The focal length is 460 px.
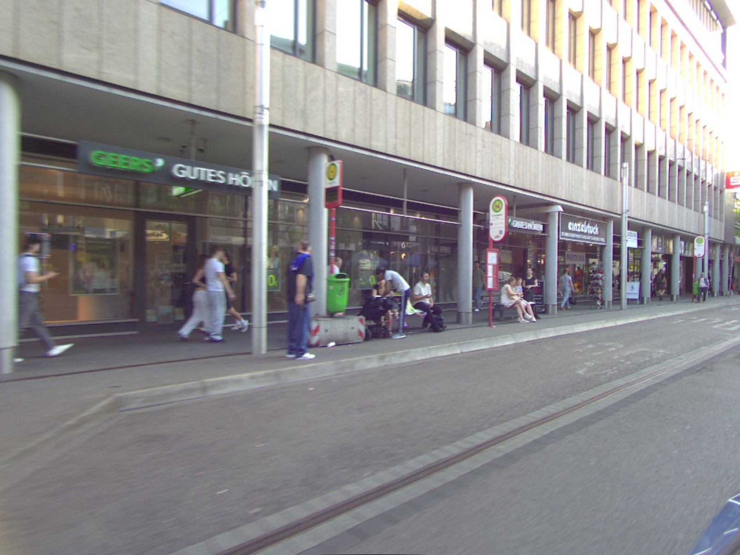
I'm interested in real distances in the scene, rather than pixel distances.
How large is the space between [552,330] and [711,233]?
78.1 feet

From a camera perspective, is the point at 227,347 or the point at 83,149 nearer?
the point at 83,149

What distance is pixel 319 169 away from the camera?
9315 mm

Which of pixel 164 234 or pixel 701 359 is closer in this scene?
pixel 701 359

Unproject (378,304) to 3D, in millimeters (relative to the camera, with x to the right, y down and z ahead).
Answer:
(170, 522, 9370)

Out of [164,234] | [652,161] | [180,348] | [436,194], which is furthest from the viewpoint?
[652,161]

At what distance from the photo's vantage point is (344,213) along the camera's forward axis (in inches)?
632

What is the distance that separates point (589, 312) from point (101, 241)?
14847mm

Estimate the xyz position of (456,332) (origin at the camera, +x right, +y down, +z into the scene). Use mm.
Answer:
(1968, 1190, 10391)

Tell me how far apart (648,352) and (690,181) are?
22960 mm

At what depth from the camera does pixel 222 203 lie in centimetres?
1309

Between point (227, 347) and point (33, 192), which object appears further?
point (33, 192)

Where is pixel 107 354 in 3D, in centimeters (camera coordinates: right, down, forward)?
(-417, 117, 737)

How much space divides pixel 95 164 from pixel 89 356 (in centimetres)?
279

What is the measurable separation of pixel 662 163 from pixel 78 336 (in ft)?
87.7

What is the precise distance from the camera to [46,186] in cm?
901

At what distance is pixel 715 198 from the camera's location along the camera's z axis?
3062cm

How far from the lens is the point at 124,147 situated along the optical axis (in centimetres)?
702

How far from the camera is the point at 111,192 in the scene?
10996 millimetres

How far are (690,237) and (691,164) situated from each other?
7.68 meters

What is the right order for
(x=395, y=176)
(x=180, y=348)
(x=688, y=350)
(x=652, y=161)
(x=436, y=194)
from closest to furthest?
1. (x=180, y=348)
2. (x=688, y=350)
3. (x=395, y=176)
4. (x=436, y=194)
5. (x=652, y=161)

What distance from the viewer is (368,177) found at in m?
12.6

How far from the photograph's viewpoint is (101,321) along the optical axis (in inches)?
378
